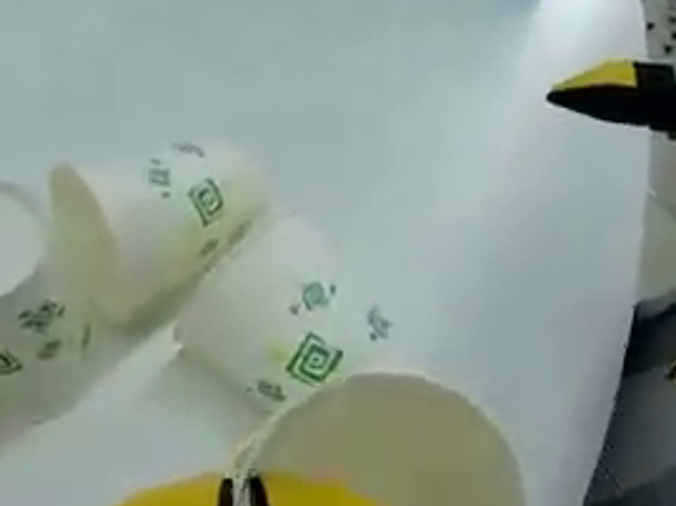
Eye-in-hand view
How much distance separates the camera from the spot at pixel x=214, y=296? 19.4 cm
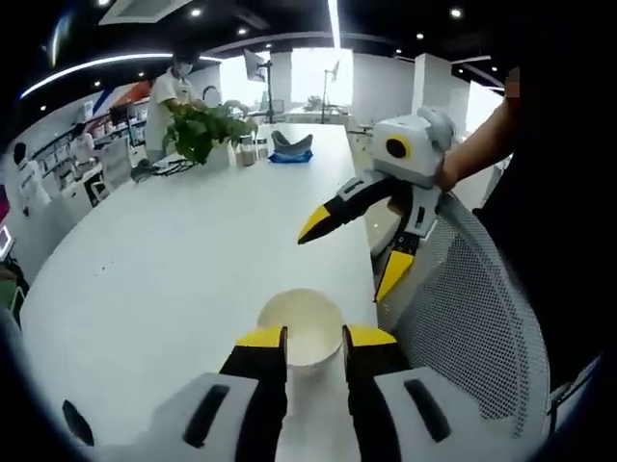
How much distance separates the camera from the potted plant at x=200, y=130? 57.3 cm
